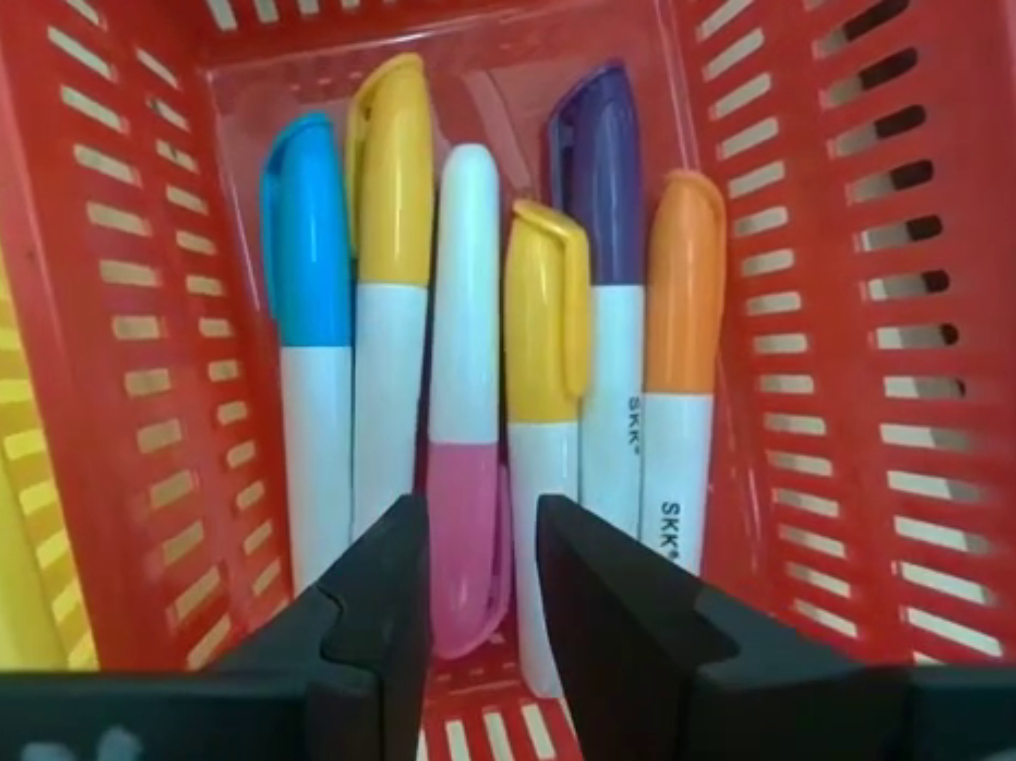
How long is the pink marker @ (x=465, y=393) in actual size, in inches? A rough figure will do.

Around 3 in long.

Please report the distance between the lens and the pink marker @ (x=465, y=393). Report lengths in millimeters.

Looks like 119 mm.

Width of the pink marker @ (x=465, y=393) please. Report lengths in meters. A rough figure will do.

About 0.01 m.

